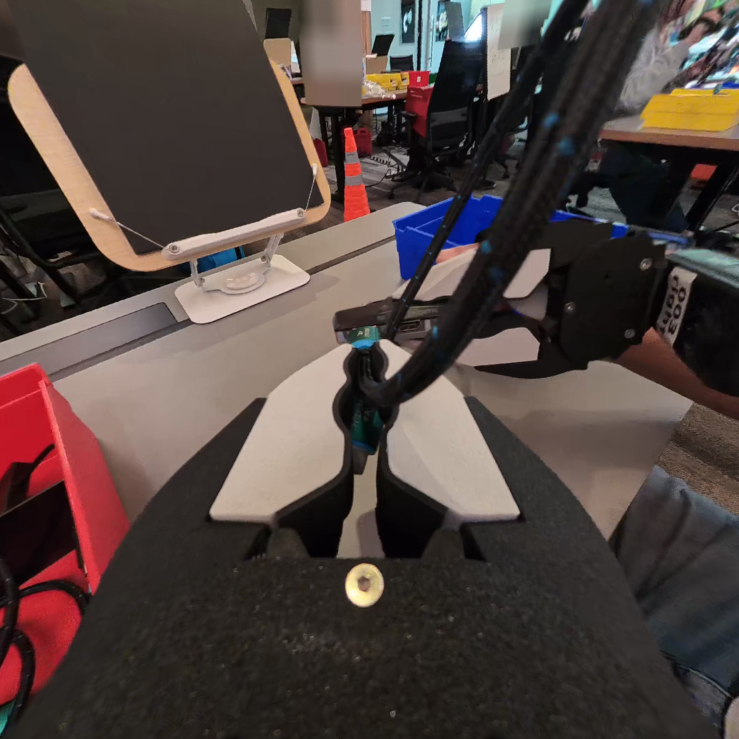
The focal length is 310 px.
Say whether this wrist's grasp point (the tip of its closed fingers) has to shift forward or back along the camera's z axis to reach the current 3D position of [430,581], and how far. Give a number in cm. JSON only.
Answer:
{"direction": "back", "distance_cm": 9.4}

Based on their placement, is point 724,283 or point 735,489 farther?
point 735,489

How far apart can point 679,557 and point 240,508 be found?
0.474m

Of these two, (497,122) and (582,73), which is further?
(497,122)

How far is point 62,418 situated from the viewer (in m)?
0.273

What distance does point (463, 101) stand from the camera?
2.467m

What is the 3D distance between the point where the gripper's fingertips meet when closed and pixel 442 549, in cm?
9.8

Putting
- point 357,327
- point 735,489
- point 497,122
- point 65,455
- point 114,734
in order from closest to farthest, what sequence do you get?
1. point 114,734
2. point 497,122
3. point 357,327
4. point 65,455
5. point 735,489

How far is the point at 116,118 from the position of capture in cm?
38.1

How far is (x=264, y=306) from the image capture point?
0.545 metres

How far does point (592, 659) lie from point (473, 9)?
756.2 cm

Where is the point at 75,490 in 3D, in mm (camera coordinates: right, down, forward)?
(-199, 81, 209)

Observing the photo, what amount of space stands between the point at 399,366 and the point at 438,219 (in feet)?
1.849

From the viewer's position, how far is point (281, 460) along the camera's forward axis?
7.4 cm

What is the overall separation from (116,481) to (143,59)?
0.516 m

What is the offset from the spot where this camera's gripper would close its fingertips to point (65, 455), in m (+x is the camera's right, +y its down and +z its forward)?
(-0.222, 0.073, 0.084)

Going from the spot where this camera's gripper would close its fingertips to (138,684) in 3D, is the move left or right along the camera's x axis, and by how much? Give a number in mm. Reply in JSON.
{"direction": "left", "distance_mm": 28}

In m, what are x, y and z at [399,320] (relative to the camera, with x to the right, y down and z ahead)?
(0.016, -0.026, 0.167)

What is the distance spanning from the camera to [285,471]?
7.2 cm

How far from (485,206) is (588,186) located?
1807mm

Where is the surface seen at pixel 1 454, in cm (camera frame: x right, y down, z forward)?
(-36.2, 8.4, 30.5)

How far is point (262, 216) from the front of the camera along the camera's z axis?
1.535 ft

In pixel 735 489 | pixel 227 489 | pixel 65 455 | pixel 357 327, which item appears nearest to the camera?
pixel 227 489

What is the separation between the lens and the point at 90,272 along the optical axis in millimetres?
2200

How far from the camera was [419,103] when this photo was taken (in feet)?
7.890

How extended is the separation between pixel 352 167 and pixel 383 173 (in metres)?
2.128

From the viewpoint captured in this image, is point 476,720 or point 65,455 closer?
point 476,720
